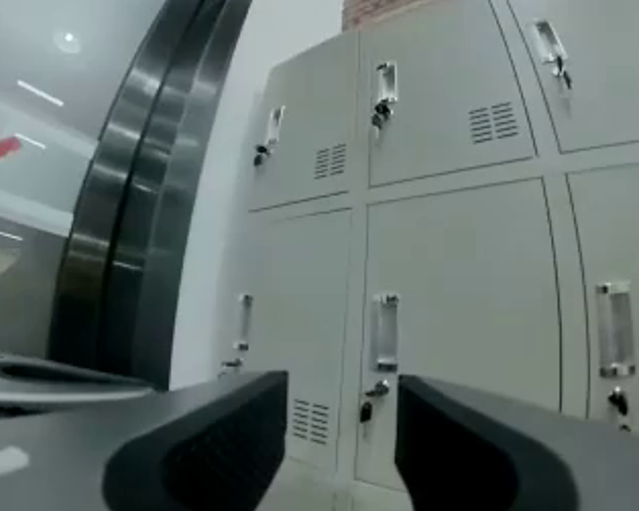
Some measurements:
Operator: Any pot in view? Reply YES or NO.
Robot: NO
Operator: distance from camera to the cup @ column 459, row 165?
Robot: not found
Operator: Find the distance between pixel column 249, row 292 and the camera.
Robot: 59.5 centimetres
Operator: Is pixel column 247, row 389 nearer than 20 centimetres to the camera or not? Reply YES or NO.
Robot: YES
